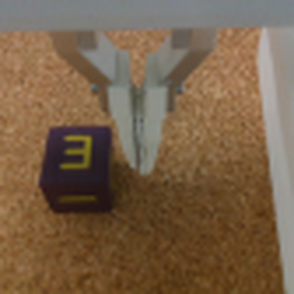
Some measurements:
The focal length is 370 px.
Q: How far should the jaws open to grab the purple block, in mm? Roughly is fine.
A: That'd be about 31 mm.
Q: what depth is the purple block at
[mm] Roughly is fine.
A: 182 mm from the camera.
Q: Check the length of the purple block. [mm] Roughly is fine.
A: I'd put the purple block at 45 mm.
